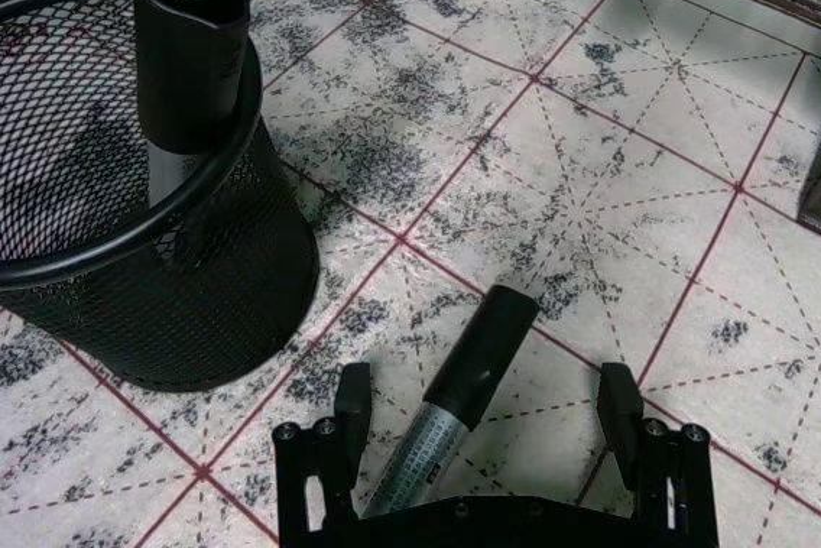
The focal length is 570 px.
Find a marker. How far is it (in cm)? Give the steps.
Pixel: (460, 392)
Opposite edges: (426, 395), (478, 423)
Apparent size = sqrt((478 - 426)^2 + (423 - 395)^2) = 59 px
Actual size ≈ 1.8 cm
Depth = focal length * actual size / apparent size = 570 * 1.8 / 59 = 17.4 cm
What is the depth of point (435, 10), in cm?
28.8
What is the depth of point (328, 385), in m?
0.191
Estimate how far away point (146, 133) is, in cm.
12.4
